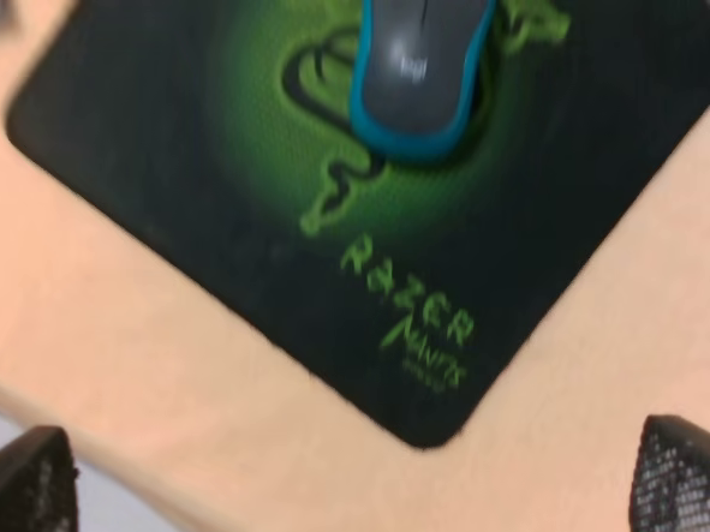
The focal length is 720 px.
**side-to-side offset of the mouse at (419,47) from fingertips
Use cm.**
right: 3.7

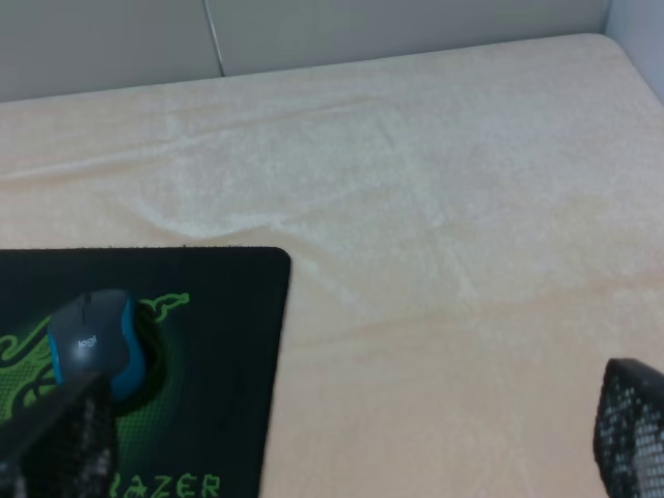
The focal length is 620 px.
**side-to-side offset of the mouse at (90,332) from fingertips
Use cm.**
left: 15.7

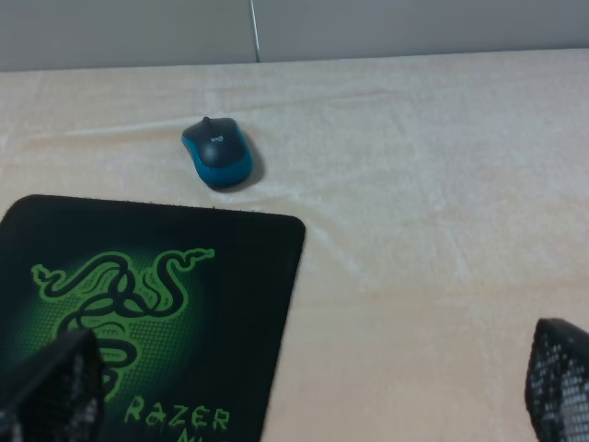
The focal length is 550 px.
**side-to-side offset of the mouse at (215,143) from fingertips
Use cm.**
left: 7.4

